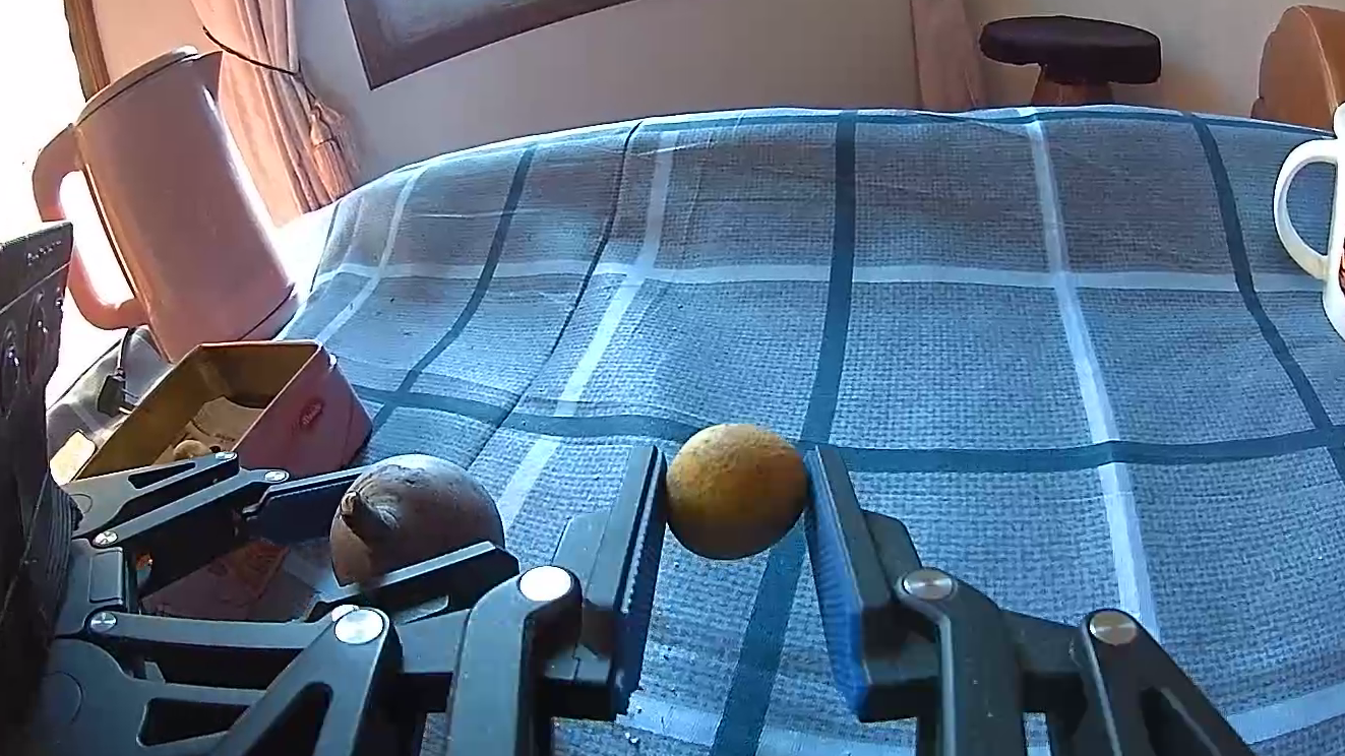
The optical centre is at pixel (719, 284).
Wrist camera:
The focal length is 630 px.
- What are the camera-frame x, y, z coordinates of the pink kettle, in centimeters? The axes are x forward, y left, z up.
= (33.2, 37.8, 0.4)
